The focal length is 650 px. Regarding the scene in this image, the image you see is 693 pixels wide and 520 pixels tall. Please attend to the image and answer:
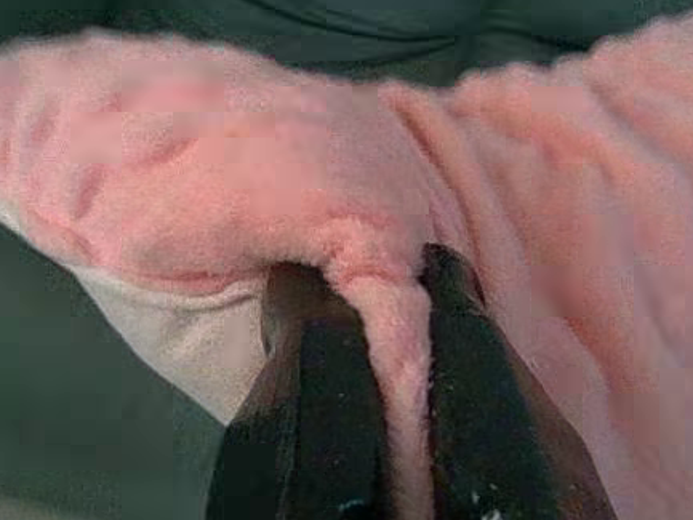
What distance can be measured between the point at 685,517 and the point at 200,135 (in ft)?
0.307

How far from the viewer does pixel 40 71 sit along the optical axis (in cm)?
14.0

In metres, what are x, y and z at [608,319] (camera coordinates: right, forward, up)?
(0.044, 0.111, -0.010)

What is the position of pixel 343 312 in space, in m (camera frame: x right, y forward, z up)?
(0.000, 0.073, -0.006)

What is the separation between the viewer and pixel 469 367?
67 mm

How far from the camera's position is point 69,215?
12.0cm

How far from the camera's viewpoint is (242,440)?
2.52 inches

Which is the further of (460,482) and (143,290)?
(143,290)

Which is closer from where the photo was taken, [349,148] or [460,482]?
[460,482]

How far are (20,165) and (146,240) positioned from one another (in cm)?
4.5

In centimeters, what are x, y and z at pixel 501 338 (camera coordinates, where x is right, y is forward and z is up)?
(1.7, 7.1, -0.9)

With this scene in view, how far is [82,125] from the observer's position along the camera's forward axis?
0.416ft

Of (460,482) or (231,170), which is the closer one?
(460,482)

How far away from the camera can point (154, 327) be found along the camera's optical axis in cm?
11.8

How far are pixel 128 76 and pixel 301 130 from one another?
5.2 centimetres

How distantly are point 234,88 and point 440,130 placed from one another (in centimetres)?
4.2

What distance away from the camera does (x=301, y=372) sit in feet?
0.216

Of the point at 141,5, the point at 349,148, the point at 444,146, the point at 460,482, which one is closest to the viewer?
the point at 460,482

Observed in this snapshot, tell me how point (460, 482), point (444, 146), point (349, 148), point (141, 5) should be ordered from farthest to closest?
point (141, 5), point (444, 146), point (349, 148), point (460, 482)

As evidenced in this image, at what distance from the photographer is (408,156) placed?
115 mm

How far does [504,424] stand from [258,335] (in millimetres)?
53

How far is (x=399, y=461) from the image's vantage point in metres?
0.063

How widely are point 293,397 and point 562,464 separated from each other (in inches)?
1.03
